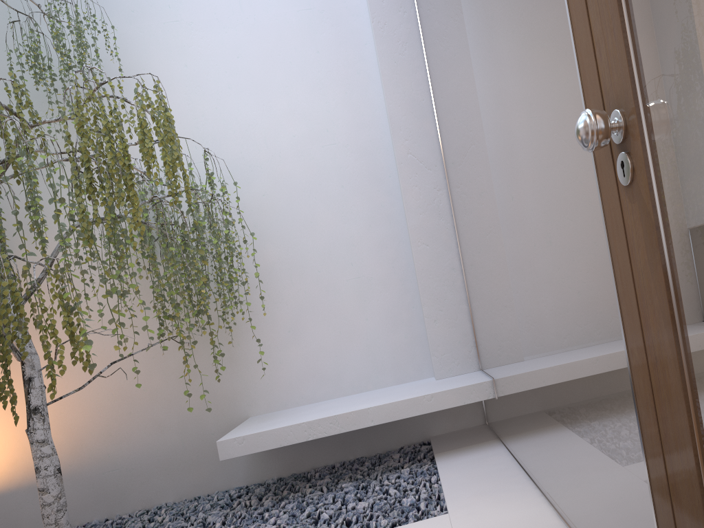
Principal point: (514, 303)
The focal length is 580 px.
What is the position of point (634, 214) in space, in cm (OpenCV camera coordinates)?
(21, -16, 103)

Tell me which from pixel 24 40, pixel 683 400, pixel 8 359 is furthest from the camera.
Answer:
pixel 24 40

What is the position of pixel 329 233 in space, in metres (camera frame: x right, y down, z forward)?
(-1.20, -0.45, 3.72)

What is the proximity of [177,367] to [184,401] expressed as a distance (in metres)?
0.21

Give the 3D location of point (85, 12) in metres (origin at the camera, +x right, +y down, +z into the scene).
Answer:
(-2.60, -1.74, 3.46)

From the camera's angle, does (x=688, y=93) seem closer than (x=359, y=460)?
Yes

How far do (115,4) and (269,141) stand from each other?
1.19 meters

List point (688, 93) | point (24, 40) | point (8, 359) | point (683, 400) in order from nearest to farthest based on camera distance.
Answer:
point (688, 93) < point (683, 400) < point (8, 359) < point (24, 40)

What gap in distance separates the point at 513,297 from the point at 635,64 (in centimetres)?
137

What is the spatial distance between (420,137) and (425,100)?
240 millimetres

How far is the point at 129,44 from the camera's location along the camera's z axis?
351 cm

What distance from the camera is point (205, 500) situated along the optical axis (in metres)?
3.44

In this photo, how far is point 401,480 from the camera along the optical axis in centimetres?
306

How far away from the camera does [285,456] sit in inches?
144

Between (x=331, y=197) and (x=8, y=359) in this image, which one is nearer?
(x=8, y=359)

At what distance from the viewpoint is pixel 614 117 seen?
1.02 metres

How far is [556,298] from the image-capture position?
65.1 inches

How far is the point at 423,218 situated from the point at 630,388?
267cm

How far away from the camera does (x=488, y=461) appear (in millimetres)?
3013

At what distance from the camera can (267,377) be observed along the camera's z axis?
364 cm

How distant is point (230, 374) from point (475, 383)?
1.60 m

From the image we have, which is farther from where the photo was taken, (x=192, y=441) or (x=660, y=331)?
(x=192, y=441)

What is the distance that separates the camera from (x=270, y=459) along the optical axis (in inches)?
143
